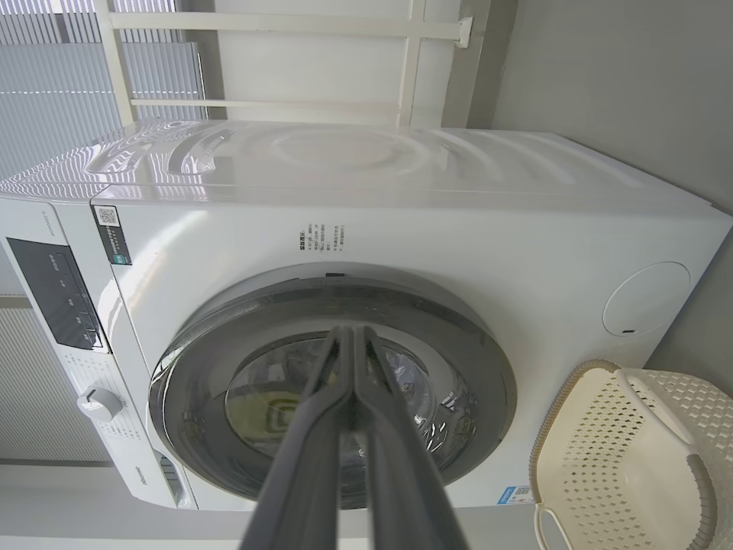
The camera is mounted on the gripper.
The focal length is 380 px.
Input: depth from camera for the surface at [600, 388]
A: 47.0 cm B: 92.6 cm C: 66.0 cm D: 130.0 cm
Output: A
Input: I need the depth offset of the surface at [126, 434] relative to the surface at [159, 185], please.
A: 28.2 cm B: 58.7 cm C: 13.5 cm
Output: C
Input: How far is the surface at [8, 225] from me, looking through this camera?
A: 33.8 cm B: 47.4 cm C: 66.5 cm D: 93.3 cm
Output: A
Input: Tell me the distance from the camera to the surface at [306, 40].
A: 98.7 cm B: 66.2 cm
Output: A
